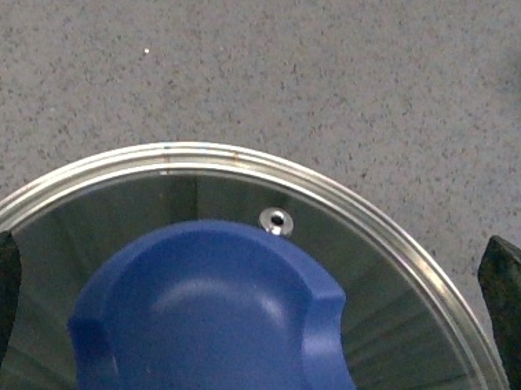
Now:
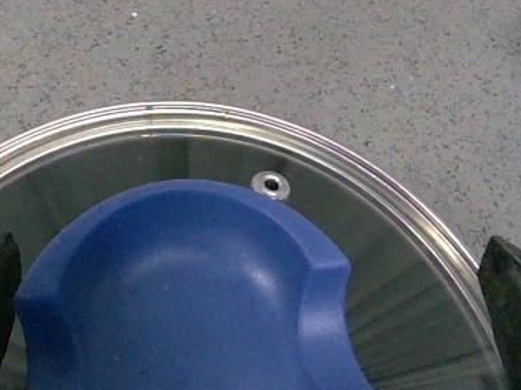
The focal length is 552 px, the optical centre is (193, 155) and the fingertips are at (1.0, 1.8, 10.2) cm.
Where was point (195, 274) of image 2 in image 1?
[213, 302]
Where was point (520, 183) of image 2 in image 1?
[507, 215]
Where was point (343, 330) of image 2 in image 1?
[340, 350]
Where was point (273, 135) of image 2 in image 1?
[278, 174]
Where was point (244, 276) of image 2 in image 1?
[255, 304]
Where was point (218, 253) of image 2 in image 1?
[233, 284]
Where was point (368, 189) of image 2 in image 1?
[363, 224]
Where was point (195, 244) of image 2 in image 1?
[213, 276]
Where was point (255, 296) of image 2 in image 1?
[265, 322]
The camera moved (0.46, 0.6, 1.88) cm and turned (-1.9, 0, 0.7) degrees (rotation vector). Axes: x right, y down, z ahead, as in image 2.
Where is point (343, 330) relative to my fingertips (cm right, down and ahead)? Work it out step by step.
Match in image 1: (340, 350)
Lens distortion: small
With the camera's turn undone = (340, 350) rotated by (1.9, 0, -0.7) degrees = (341, 328)
Parallax in x = 341 - 343 = -2 px, too small to triangulate
Estimated depth ≈ 8.3 cm
Right of the camera = (x - centre x) * depth / focal length = (343 - 193) * 8.3 / 552 = 2.3 cm
Down from the camera = (y - centre y) * depth / focal length = (330 - 155) * 8.3 / 552 = 2.6 cm
Offset = (right, down, depth) - fingertips = (2.3, 2.6, 8.3) - (1.0, 1.8, 10.2) = (1.3, 0.8, -1.9) cm
Between the fingers? yes
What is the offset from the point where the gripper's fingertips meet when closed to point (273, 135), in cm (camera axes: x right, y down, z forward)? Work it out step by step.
Match in image 1: (278, 174)
Lens distortion: small
With the camera's turn undone = (278, 174) rotated by (1.9, 0, -0.7) degrees = (278, 155)
Parallax in y = 155 - 135 = 20 px
Pixels from centre = 155 - 155 = 0 px
Depth = (focal length * move down - pixels from centre * move ahead) / parallax = (552 * 0.6 - 0 * 1.88) / 20 = (331.2 - 0) / 20 = 331.2 / 20 = 16.6 cm
Right of the camera = (x - centre x) * depth / focal length = (273 - 193) * 16.6 / 552 = 2.4 cm
Down from the camera = (y - centre y) * depth / focal length = (135 - 155) * 16.6 / 552 = -0.6 cm
Offset = (right, down, depth) - fingertips = (2.4, -0.6, 16.6) - (1.0, 1.8, 10.2) = (1.4, -2.4, 6.4) cm
Between the fingers? no
